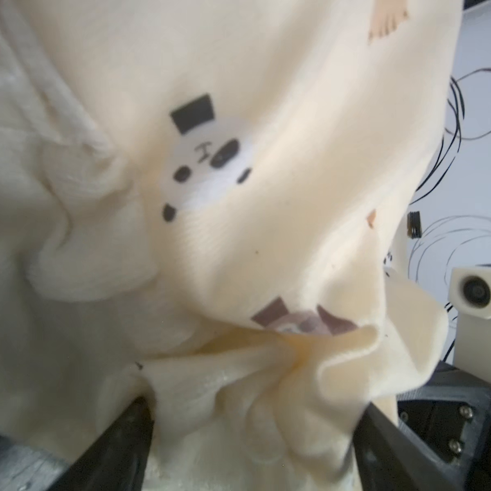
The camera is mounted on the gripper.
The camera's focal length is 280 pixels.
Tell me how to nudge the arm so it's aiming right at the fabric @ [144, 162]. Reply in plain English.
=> Adjust 25 mm left and 75 mm up.
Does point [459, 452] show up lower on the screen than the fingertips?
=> Yes.
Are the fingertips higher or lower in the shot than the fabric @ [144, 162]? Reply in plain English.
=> In the shot, the fingertips appear lower than the fabric @ [144, 162].
